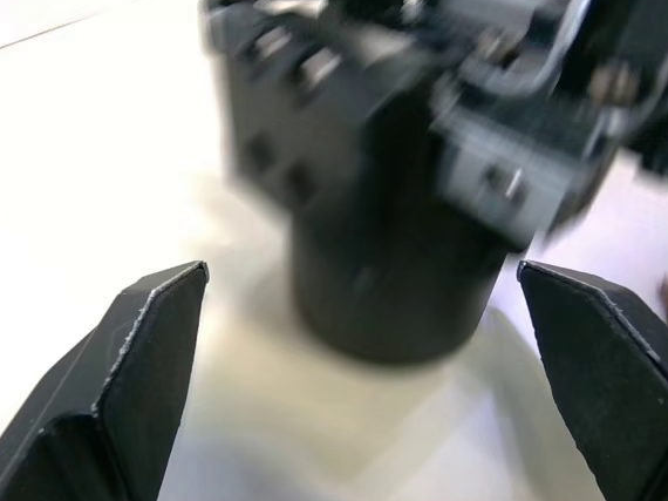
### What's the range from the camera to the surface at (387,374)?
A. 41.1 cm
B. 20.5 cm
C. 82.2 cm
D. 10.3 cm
D. 10.3 cm

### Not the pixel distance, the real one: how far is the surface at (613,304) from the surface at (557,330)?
1.4 cm

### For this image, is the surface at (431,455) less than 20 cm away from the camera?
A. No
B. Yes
B. Yes

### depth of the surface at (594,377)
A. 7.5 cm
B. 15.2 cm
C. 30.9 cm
A. 7.5 cm

